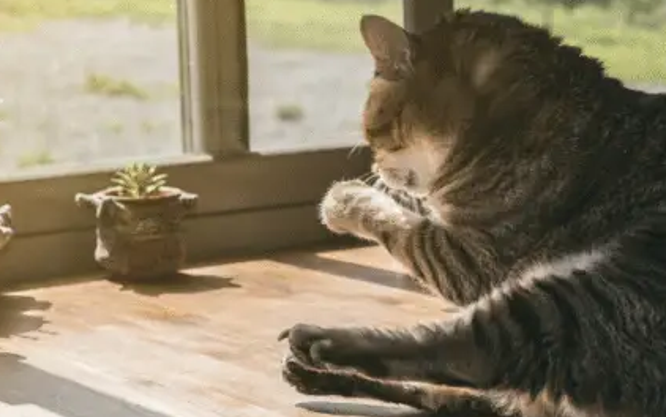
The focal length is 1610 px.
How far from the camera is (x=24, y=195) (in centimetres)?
308

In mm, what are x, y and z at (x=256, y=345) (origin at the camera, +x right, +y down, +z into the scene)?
(-120, 213, 2515)

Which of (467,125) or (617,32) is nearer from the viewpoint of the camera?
(467,125)

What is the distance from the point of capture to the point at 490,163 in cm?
240

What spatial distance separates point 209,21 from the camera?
10.7 feet

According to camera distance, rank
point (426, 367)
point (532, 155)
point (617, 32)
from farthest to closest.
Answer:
1. point (617, 32)
2. point (532, 155)
3. point (426, 367)

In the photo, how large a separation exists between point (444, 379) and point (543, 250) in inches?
14.9

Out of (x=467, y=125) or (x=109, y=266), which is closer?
(x=467, y=125)

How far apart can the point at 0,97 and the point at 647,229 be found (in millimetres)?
1463

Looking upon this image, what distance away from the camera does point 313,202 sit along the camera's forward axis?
3443 mm

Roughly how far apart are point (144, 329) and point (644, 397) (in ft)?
3.16

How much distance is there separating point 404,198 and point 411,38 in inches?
11.1

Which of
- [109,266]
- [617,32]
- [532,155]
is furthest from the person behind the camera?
[617,32]

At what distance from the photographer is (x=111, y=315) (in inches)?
108

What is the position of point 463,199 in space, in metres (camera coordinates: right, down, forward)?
(0.19, -0.01, 2.43)

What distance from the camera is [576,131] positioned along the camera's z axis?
7.78ft

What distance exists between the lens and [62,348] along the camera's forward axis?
2.51m

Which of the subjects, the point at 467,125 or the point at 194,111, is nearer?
the point at 467,125

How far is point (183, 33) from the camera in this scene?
3.29 m

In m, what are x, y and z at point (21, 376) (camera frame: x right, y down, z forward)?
(-0.45, 0.25, 2.33)

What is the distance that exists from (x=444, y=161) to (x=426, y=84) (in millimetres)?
133

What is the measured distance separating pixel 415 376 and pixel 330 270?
117 centimetres

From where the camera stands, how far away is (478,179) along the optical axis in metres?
2.41
